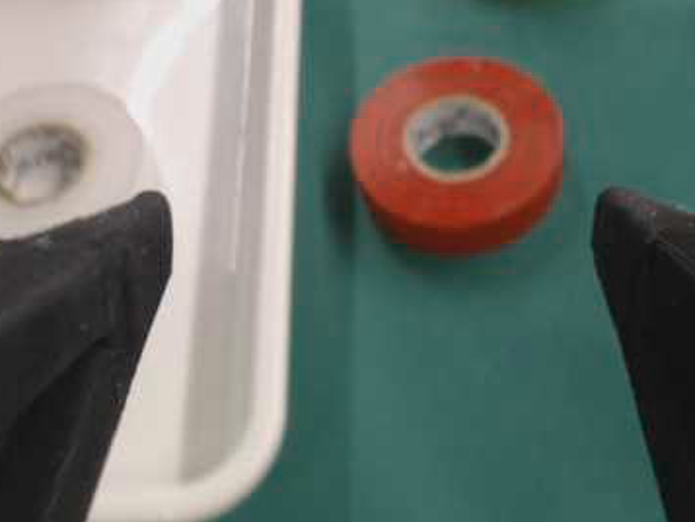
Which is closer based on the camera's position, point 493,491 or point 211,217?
point 493,491

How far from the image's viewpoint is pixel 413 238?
423mm

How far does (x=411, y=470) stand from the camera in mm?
387

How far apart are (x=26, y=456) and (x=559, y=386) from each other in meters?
0.28

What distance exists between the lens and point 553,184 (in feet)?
1.39

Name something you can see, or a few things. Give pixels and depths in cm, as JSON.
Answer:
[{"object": "red tape", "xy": [458, 152], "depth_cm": 44.6}]

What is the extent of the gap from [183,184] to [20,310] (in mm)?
343

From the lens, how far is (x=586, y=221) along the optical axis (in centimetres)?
42.4

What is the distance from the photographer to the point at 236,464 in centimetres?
35.2

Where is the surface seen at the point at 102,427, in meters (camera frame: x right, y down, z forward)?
(-0.028, 0.019, 0.145)

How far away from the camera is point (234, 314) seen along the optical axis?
425 millimetres

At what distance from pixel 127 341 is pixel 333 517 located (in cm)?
24.1

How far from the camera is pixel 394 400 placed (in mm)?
400

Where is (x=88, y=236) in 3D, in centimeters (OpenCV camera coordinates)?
(-2.9, -0.3, 14.1)

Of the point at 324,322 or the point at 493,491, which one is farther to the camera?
the point at 324,322

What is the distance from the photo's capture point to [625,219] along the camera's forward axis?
0.15 m

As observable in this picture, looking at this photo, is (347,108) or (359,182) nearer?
(359,182)
